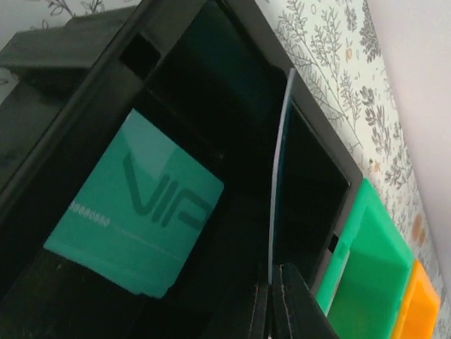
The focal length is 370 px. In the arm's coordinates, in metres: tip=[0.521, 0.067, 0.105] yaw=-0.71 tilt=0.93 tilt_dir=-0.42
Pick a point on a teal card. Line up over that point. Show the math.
Teal card: at (137, 213)
Where the gripper would land: (116, 215)
Error right in the picture ≈ 0.009 m
Error up in the picture ≈ -0.001 m
Picture right, in the arm's axes = (cos(yaw), sin(yaw)) = (cos(-0.71), sin(-0.71)) = (0.758, -0.652)
Picture up, in the arm's axes = (-sin(yaw), cos(yaw)) = (0.652, 0.758)
Move = error right × picture right + error up × picture up = 0.009 × (0.758, -0.652) + (-0.001) × (0.652, 0.758) = (0.006, -0.007) m
New position = tip + move = (0.521, 0.067) + (0.006, -0.007) = (0.527, 0.060) m
Length of the move = √(0.006² + (-0.007)²) = 0.009 m
Lined up before the move (within 0.02 m)? 0.009 < 0.02, so yes
